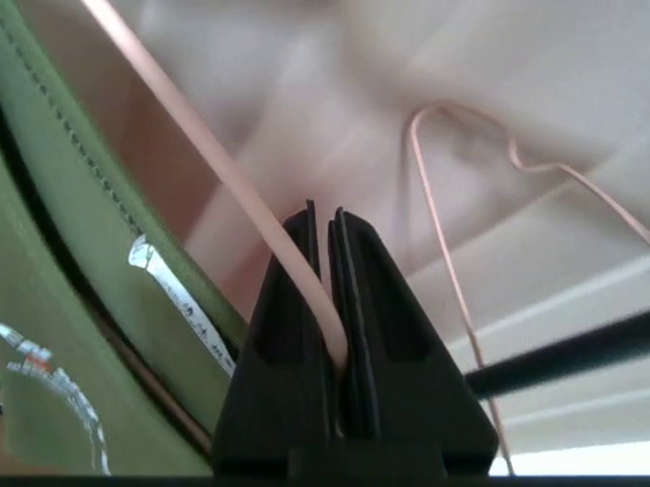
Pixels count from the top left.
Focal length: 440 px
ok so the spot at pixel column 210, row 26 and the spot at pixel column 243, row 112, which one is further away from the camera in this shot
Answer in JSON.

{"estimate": "spot at pixel column 243, row 112"}

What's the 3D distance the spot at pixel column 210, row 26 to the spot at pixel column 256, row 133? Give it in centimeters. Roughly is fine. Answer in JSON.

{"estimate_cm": 10}

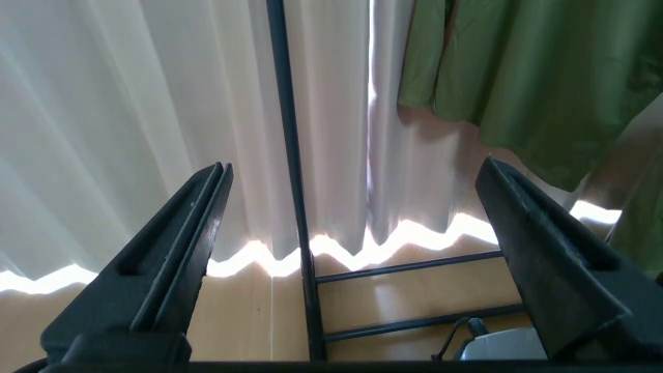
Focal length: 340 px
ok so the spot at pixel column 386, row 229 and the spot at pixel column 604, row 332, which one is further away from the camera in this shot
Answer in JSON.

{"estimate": "spot at pixel column 386, row 229"}

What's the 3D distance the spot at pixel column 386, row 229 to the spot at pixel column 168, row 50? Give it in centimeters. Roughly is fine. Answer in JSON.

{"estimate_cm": 69}

